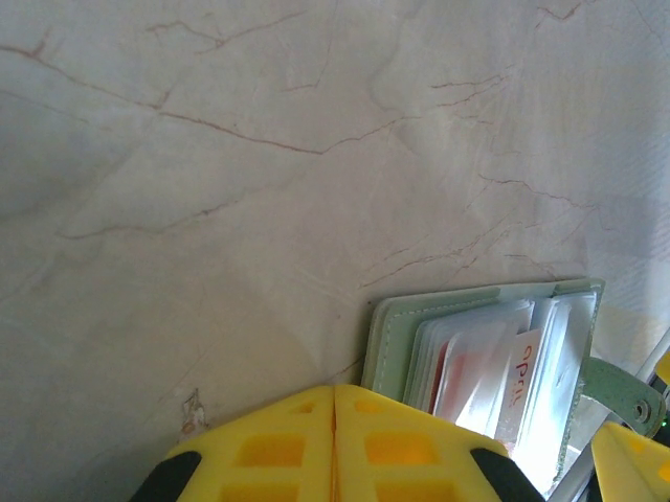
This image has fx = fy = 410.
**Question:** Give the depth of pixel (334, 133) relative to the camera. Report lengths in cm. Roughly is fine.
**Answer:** 8 cm

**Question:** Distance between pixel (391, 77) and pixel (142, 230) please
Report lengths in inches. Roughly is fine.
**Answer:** 2 in

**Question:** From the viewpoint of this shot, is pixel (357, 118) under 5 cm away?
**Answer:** no

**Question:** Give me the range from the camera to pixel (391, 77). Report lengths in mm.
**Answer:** 86 mm

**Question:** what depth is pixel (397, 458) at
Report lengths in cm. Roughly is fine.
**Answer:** 7 cm

